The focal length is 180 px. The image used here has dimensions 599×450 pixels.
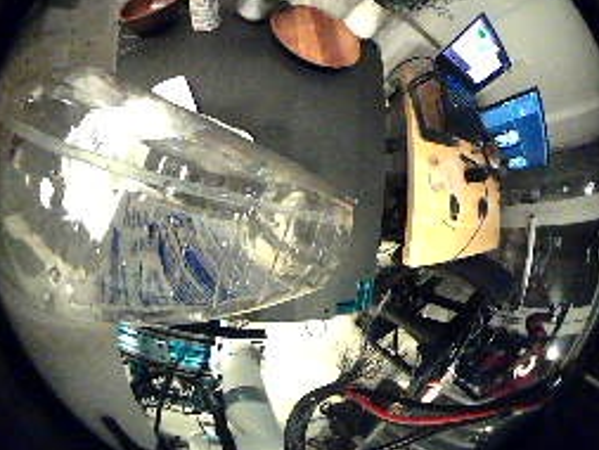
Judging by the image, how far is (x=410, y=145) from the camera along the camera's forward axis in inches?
18.85

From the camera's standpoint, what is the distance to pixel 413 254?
0.49 m

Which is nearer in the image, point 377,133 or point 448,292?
point 377,133

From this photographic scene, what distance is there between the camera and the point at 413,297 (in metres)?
1.30

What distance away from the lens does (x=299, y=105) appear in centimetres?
33.2

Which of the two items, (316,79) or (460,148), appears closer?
(316,79)

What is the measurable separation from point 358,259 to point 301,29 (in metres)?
0.59

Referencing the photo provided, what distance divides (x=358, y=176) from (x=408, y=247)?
28.5 cm

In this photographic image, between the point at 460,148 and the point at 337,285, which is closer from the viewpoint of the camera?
the point at 337,285

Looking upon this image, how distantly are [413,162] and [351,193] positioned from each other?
0.28 m

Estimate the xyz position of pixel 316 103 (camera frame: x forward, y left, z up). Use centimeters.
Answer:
(34.3, -3.8, 27.6)

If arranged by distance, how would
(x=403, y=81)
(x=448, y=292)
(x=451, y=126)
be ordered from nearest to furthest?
(x=451, y=126) → (x=403, y=81) → (x=448, y=292)

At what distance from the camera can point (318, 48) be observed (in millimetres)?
291

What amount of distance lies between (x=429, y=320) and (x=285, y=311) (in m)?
0.90

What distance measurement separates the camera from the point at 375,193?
1.350 ft

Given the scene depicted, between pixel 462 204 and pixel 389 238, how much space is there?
47.8 cm

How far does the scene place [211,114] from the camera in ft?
0.91

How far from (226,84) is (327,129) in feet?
0.81

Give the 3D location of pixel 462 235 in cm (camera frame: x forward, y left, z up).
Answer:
(61.4, -71.6, -8.9)

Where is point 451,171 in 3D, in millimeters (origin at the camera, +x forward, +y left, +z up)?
(488, -544, 160)

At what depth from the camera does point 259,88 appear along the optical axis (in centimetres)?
29.9

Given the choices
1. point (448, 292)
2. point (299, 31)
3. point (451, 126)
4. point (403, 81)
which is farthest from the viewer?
point (448, 292)

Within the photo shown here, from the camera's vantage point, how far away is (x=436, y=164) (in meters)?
0.52
